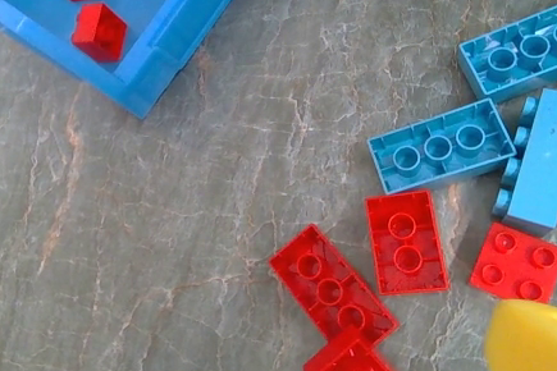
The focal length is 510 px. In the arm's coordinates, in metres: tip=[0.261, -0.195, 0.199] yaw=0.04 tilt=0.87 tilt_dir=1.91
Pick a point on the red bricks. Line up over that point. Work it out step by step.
Red bricks: pixel (332, 282)
Where the gripper would land: (355, 326)
Offset right in the image ≈ -0.011 m
Offset up in the image ≈ 0.021 m
Image right, in the arm's axes = (cos(yaw), sin(yaw)) = (cos(0.04), sin(0.04)) = (0.999, 0.040)
Image up, in the arm's axes = (-sin(yaw), cos(yaw)) = (-0.040, 0.999)
Move = offset right × image right + offset up × image up = -0.011 × (0.999, 0.040) + 0.021 × (-0.040, 0.999) = (-0.012, 0.021) m
Target = tip + move = (0.261, -0.195) + (-0.012, 0.021) = (0.249, -0.174) m
Distance to move = √((-0.012)² + 0.021²) = 0.024 m
Lined up to begin with (within 0.02 m)? 0.024 ≥ 0.02, so no
